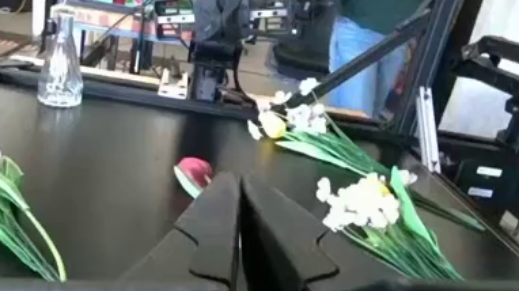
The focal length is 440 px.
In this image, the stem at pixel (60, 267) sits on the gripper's left.
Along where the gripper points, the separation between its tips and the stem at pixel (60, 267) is 180mm.
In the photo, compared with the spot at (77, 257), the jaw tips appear higher.
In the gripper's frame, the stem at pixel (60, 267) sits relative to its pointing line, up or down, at 165mm down.
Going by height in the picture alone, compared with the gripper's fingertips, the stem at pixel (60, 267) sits lower.
